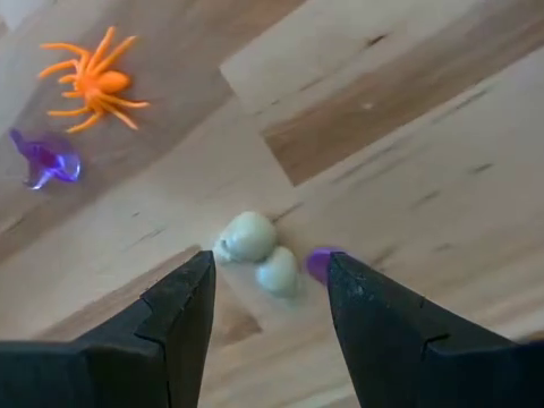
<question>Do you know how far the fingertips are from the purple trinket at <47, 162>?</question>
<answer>~3.3in.</answer>
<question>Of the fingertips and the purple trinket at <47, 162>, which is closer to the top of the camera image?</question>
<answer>The purple trinket at <47, 162>.</answer>
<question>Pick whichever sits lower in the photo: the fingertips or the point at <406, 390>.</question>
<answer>The point at <406, 390>.</answer>
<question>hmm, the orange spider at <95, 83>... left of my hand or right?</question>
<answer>Left.</answer>
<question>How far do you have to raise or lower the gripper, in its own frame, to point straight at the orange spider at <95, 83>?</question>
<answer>Up by 2.1in.</answer>
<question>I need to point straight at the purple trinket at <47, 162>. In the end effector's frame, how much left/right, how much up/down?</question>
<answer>Left by 3.0in, up by 1.1in.</answer>
